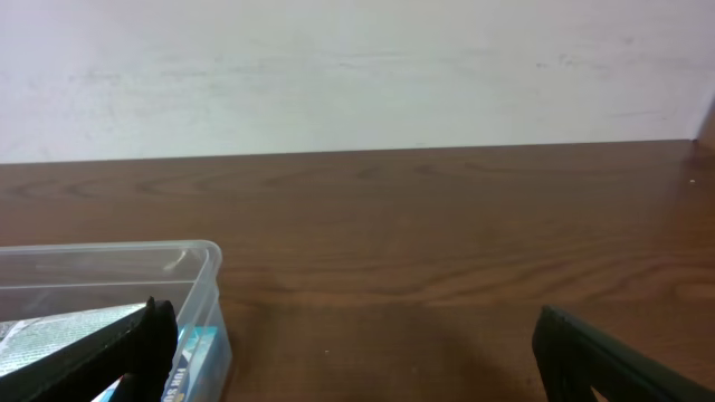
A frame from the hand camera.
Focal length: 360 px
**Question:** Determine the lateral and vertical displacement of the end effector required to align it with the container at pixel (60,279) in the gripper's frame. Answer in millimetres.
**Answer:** left: 231mm / down: 103mm

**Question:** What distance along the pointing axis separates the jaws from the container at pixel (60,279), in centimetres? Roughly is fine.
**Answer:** 16cm

